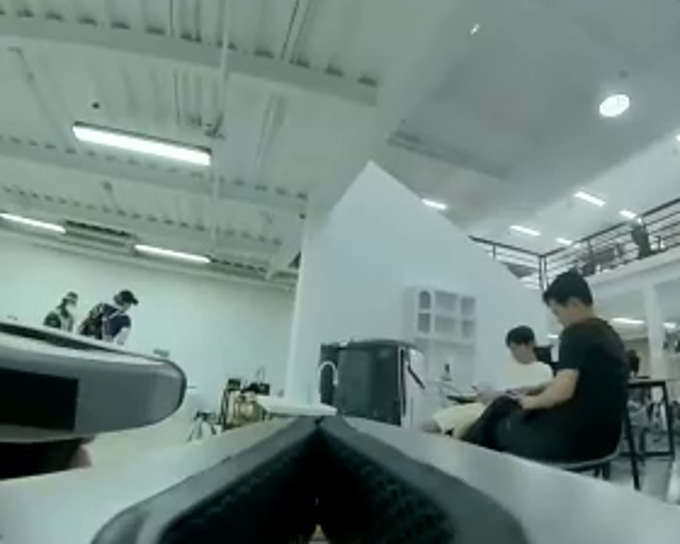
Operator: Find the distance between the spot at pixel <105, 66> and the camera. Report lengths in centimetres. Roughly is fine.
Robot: 211 centimetres
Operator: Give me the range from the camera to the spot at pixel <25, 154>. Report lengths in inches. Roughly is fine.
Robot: 120 inches
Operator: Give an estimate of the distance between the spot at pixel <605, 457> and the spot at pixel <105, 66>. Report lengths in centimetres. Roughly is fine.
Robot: 371 centimetres
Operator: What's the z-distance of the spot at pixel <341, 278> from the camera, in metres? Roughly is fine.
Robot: 3.93 metres
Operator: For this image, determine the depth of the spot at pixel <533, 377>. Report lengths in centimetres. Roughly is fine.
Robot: 245 centimetres
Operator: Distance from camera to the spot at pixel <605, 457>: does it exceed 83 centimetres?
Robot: yes
